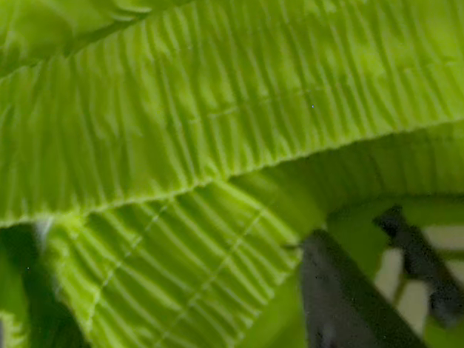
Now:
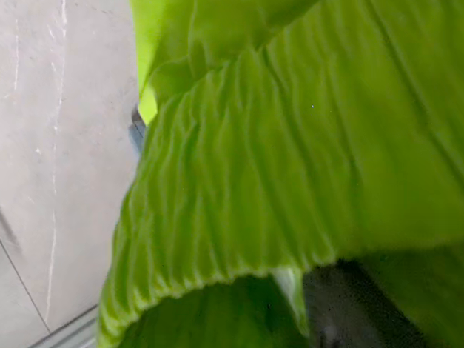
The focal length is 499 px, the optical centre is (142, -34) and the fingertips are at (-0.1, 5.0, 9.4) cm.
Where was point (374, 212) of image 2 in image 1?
[134, 180]
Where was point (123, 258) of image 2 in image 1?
out of view
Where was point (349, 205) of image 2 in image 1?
[118, 176]
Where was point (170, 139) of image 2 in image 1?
out of view
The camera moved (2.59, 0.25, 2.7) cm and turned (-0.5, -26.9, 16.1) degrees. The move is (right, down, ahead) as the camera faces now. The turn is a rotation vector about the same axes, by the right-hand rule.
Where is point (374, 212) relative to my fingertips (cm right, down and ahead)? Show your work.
Same point in image 1: (134, 180)
Lens distortion: small, but non-square pixels can throw off triangulation
Estimated depth ~ 7.6 cm
Right of the camera ~ 3.5 cm
Down from the camera ~ 3.5 cm
From the fingertips = (right, down, depth) - fingertips = (3.5, 3.5, 7.6) - (-0.1, 5.0, 9.4) = (3.6, -1.5, -1.8) cm
If I closed now, would that point be between the fingertips? no
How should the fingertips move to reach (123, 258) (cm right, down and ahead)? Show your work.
Same point in image 1: out of view, so can't triangulate
Estimated depth ~ 9.6 cm
Right of the camera ~ -0.4 cm
Down from the camera ~ 5.3 cm
From the fingertips = (right, down, depth) - fingertips = (-0.4, 5.3, 9.6) - (-0.1, 5.0, 9.4) = (-0.3, 0.3, 0.2) cm
If I closed now, would that point be between the fingertips? yes
